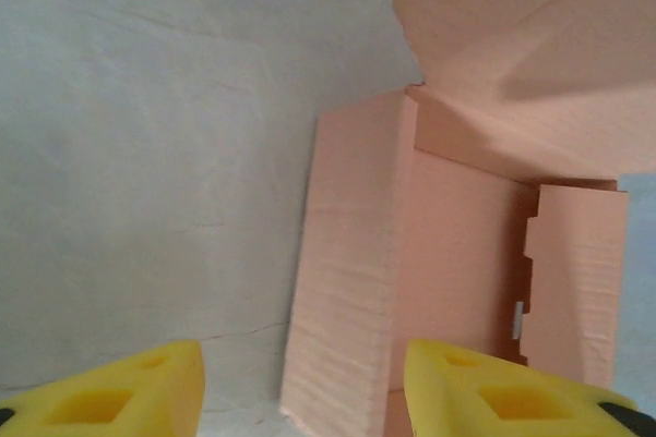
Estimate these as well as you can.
The gripper's remaining advance to be level with the paper box at <465, 220> is 4 in.
Taken left-right from the claw, the paper box at <465, 220> is located 3 in to the right.
